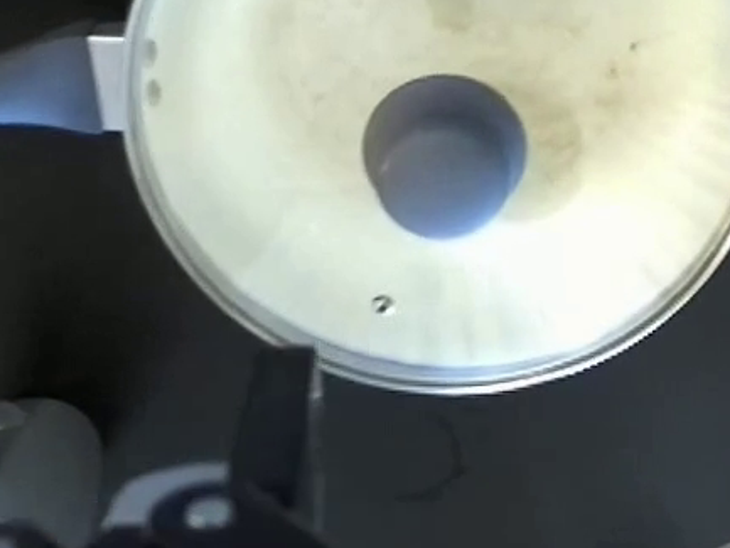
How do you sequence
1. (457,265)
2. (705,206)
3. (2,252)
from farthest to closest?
(2,252) > (457,265) > (705,206)

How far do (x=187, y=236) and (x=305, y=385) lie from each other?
0.412 m

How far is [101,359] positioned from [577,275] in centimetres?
27.2

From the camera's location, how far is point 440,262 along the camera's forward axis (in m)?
0.578

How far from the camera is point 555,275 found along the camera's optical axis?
1.968 feet

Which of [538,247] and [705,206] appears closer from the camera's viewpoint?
[705,206]

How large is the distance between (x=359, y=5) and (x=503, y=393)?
0.237 m

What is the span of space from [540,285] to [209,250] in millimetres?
158

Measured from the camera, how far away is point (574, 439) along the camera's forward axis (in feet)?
2.280

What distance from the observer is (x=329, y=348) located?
56.5 centimetres

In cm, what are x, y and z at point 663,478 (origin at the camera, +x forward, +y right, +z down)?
(70.4, 17.2, 11.8)

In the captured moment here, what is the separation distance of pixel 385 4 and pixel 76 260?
0.725ft

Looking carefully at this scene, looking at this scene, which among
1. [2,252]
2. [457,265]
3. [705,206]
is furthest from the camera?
[2,252]

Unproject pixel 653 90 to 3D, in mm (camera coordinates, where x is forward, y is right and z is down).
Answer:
(569, 134, -86)

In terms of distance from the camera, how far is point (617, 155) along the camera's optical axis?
59.1 cm

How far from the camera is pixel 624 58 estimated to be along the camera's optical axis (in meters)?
0.564

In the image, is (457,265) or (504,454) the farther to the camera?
(504,454)

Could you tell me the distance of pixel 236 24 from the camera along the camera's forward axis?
570mm

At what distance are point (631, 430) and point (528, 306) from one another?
0.149m

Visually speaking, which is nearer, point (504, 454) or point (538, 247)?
point (538, 247)

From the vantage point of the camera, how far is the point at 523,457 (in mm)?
706

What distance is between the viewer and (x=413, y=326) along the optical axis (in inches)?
21.99

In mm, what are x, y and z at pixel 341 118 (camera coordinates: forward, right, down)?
(592, -11, -74)
